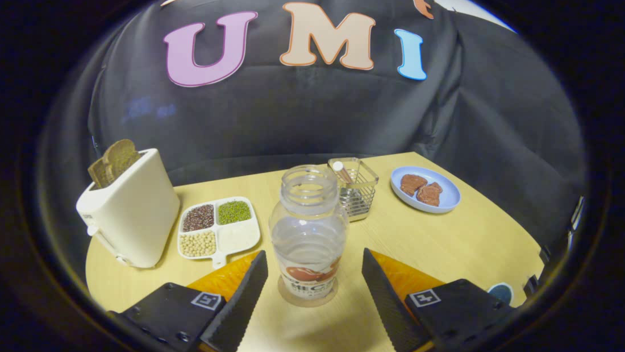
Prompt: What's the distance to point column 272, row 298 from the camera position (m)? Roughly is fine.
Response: about 0.19 m

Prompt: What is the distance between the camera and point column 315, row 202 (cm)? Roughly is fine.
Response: about 11 cm

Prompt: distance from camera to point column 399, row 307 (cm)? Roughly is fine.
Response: about 6 cm

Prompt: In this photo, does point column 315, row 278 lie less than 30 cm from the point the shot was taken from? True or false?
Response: true

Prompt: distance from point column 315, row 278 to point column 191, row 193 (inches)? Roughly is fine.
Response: about 15 in

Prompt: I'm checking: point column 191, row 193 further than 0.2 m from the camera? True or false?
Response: true

